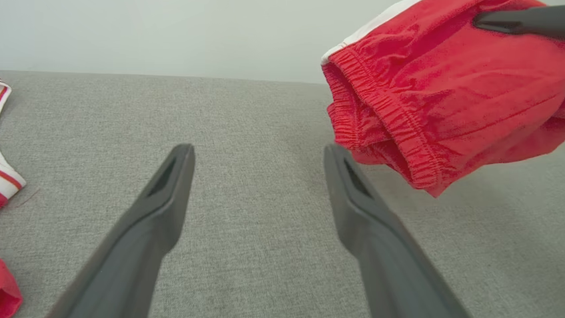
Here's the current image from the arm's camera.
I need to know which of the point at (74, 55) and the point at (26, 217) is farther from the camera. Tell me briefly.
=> That would be the point at (74, 55).
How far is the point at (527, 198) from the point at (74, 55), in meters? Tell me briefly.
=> They're about 0.574 m apart.
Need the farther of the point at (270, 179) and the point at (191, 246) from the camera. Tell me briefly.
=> The point at (270, 179) sits farther back.
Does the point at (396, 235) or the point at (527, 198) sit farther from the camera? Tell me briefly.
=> That would be the point at (527, 198).
